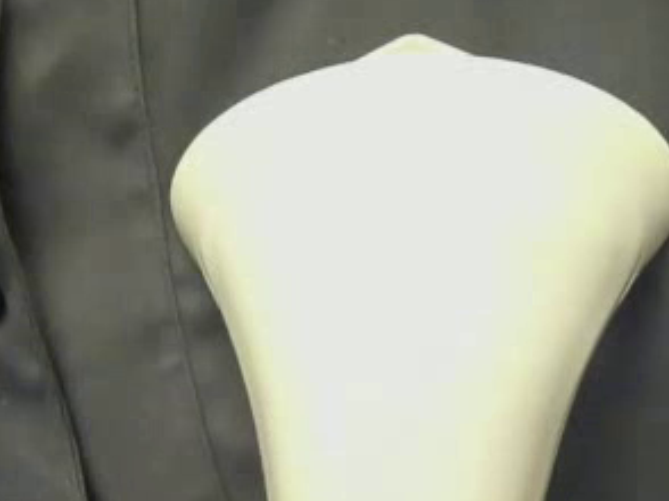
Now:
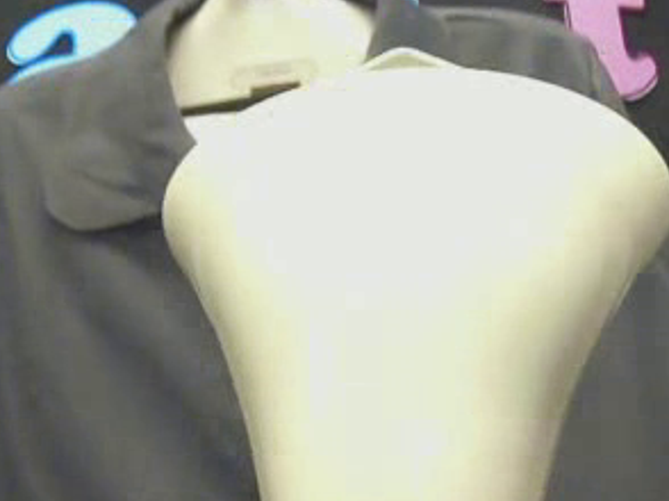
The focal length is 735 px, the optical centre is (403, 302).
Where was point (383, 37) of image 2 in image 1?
out of view
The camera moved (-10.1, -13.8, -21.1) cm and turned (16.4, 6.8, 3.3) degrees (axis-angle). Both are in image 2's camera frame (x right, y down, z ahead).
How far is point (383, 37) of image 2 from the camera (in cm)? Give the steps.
Same point in image 1: out of view, so can't triangulate
Estimated depth ~ 40.1 cm
